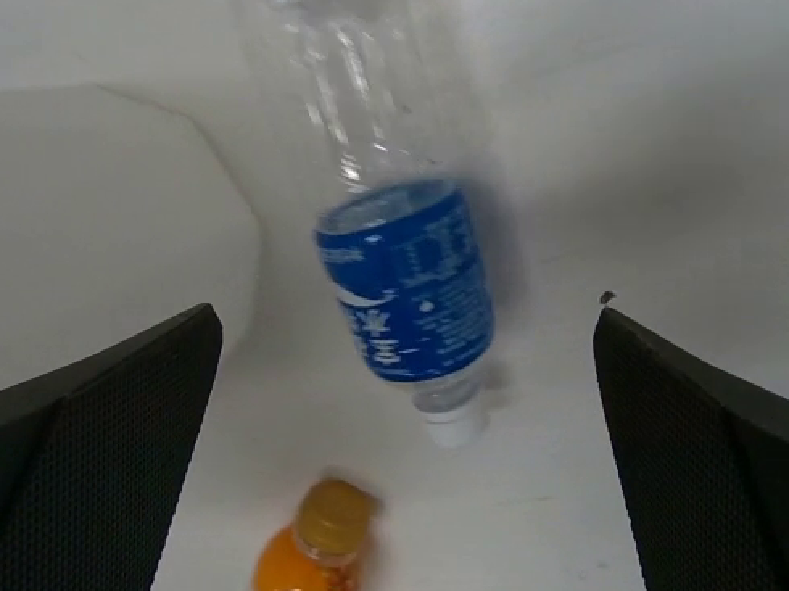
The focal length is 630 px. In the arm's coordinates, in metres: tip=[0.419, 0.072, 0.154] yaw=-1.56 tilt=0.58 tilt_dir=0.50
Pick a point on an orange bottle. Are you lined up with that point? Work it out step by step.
Orange bottle: at (308, 567)
Spot straight below the gripper: (512, 173)
Error right in the image ≈ -0.093 m
Error up in the image ≈ -0.220 m
Image right, in the arm's axes = (cos(yaw), sin(yaw)) = (cos(-1.56), sin(-1.56)) = (0.011, -1.000)
Image up, in the arm's axes = (-sin(yaw), cos(yaw)) = (1.000, 0.011)
Move = error right × image right + error up × image up = -0.093 × (0.011, -1.000) + (-0.220) × (1.000, 0.011) = (-0.221, 0.091) m
Target = tip + move = (0.419, 0.072) + (-0.221, 0.091) = (0.198, 0.163) m
Distance to move = √((-0.221)² + 0.091²) = 0.239 m
Lined up (within 0.02 m)? 0.239 ≥ 0.02, so no
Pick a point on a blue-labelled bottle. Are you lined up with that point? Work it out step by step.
Blue-labelled bottle: at (396, 245)
Spot straight below the gripper: (512, 173)
Error right in the image ≈ -0.032 m
Error up in the image ≈ -0.016 m
Image right, in the arm's axes = (cos(yaw), sin(yaw)) = (cos(-1.56), sin(-1.56)) = (0.011, -1.000)
Image up, in the arm's axes = (-sin(yaw), cos(yaw)) = (1.000, 0.011)
Move = error right × image right + error up × image up = -0.032 × (0.011, -1.000) + (-0.016) × (1.000, 0.011) = (-0.016, 0.032) m
Target = tip + move = (0.419, 0.072) + (-0.016, 0.032) = (0.403, 0.104) m
Distance to move = √((-0.016)² + 0.032²) = 0.036 m
Lined up (within 0.02 m)? 0.036 ≥ 0.02, so no
